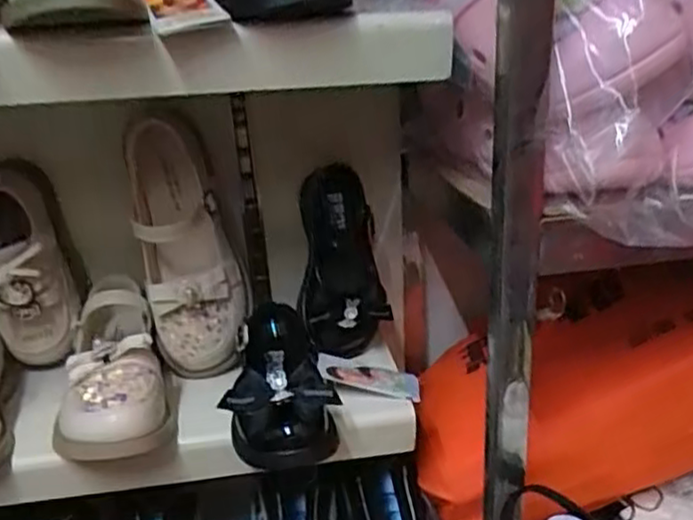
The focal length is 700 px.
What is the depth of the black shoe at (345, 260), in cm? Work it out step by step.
Edge pixels: (317, 168), (354, 357)
Actual span across the line of sight ~ 17.1 cm
Span in the image = sqrt((354 - 317)**2 + (357 - 168)**2) = 193 px
Distance from the camera = focal length * actual span / span in the image = 700 * 17.1 / 193 = 62.0 cm
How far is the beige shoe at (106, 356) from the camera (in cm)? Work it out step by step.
Edge pixels: (114, 275), (113, 460)
Actual span across the line of sight ~ 15.8 cm
Span in the image = sqrt((114 - 113)**2 + (460 - 275)**2) = 185 px
Distance from the camera = focal length * actual span / span in the image = 700 * 15.8 / 185 = 59.8 cm
